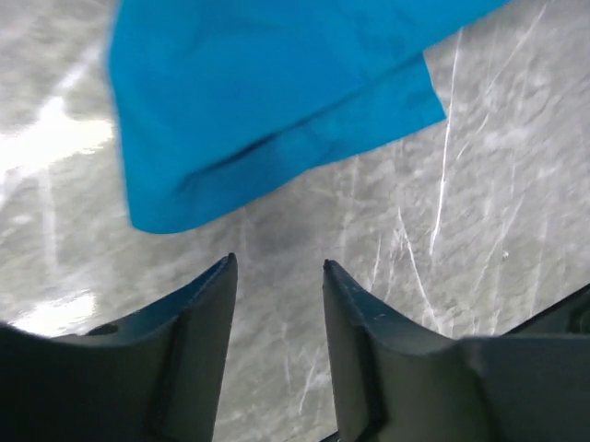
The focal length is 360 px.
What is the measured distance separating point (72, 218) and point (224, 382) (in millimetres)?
136

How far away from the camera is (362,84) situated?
235 mm

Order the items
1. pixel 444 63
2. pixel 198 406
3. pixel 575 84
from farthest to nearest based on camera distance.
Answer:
pixel 575 84 > pixel 444 63 > pixel 198 406

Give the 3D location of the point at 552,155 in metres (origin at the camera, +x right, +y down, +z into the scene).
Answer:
(0.231, -0.061, 0.318)

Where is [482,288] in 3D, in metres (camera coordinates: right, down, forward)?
(0.162, 0.056, 0.308)

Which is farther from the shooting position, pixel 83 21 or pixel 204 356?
pixel 83 21

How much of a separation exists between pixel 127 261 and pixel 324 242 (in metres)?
0.123

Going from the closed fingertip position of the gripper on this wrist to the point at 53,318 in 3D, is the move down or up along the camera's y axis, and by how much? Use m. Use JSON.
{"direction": "down", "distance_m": 0.034}

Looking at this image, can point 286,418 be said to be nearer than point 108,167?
No

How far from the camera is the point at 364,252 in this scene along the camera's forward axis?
25.9 centimetres

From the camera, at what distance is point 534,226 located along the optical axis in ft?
1.055

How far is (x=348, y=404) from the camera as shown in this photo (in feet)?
0.263

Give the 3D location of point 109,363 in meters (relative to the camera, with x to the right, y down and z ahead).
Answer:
(-0.025, 0.019, 0.048)

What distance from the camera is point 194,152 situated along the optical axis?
19.1cm

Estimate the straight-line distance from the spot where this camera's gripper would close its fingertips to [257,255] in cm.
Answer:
8.3

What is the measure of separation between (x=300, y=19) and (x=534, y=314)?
33.0cm

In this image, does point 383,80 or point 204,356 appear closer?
point 204,356

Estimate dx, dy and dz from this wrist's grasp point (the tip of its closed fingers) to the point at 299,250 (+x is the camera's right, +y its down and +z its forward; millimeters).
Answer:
(10, 1, 91)

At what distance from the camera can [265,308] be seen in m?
0.237

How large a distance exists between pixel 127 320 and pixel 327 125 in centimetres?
18.0

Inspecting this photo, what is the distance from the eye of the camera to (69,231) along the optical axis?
0.625 ft

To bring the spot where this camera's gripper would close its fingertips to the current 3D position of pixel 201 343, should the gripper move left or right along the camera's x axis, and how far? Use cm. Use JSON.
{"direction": "left", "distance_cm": 1.8}

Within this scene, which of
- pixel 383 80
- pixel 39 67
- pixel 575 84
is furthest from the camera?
pixel 575 84

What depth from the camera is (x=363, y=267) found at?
0.261 meters

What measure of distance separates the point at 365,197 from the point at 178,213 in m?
0.126

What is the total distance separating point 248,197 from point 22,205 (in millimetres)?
117

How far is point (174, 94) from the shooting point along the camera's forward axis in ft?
0.585
